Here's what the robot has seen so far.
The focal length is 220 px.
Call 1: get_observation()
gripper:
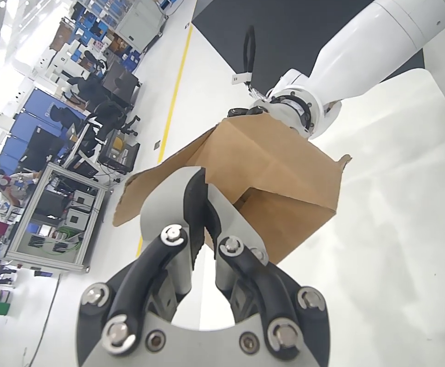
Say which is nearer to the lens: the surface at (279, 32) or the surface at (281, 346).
I'd say the surface at (281, 346).
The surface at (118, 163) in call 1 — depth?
111.0 inches.
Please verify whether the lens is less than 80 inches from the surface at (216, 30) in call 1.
yep
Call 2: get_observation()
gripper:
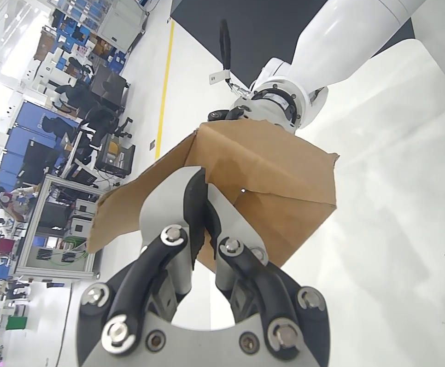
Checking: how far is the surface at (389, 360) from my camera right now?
Maybe 12.8 inches.
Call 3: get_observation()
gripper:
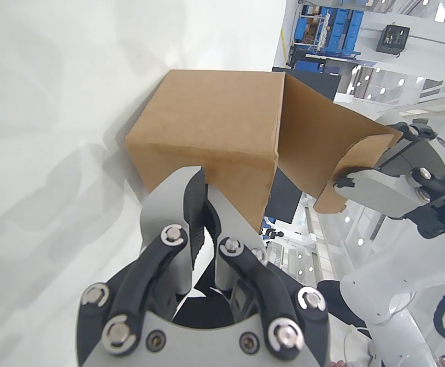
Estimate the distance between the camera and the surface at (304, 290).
3.0 inches.
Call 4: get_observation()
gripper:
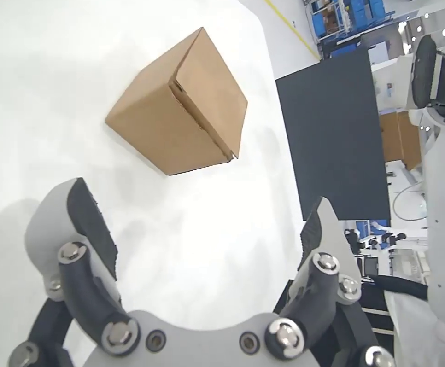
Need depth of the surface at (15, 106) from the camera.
Roughly 5.1 inches from the viewpoint.
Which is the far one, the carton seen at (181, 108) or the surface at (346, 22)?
I think the surface at (346, 22).
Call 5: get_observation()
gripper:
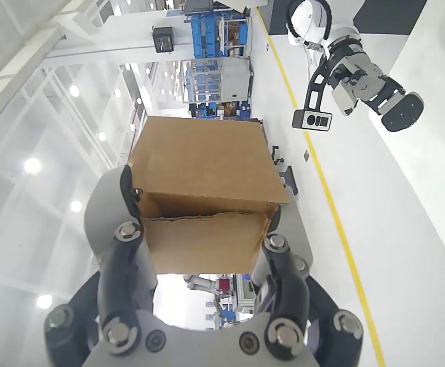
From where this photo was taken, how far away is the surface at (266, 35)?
About 178.2 inches.
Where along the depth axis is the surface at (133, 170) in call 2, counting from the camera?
Approximately 112.7 inches.
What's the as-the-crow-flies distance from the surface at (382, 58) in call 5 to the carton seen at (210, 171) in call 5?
~80.9 inches
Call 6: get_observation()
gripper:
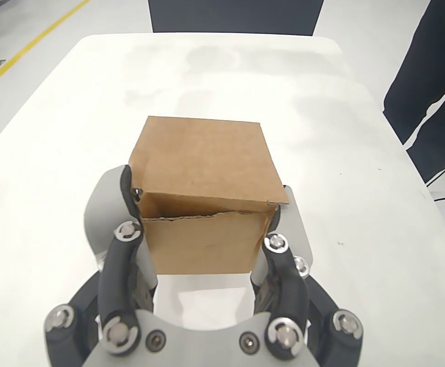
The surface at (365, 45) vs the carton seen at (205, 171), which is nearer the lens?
That would be the carton seen at (205, 171).
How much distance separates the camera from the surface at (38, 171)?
10.3 inches, roughly.
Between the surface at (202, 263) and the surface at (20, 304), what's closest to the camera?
the surface at (202, 263)
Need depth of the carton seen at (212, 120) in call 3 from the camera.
5.1 inches.
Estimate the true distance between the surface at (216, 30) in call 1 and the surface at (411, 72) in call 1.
I get 29.8 inches.
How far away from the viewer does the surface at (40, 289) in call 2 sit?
It's 188.4 inches away.
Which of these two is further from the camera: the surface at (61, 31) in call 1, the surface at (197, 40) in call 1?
The surface at (61, 31) in call 1 is further away.
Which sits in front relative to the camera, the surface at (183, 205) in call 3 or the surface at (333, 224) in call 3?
Pretty sure it's the surface at (183, 205) in call 3.
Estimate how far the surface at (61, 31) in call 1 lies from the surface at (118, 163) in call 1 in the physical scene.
My estimate is 250.2 inches.
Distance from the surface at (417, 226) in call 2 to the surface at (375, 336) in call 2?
7.4 inches
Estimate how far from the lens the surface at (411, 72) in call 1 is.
Around 18.8 inches.
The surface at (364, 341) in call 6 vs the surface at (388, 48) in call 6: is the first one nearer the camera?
yep
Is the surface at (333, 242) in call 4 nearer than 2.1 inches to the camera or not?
nope
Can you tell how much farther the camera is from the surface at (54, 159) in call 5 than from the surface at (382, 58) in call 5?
It's 182.0 inches deeper.
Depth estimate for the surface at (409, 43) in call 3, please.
About 233.6 inches from the camera.
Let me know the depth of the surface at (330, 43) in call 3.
It's roughly 252.0 inches from the lens.
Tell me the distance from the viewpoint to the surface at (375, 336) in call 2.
That's 13.6 inches.
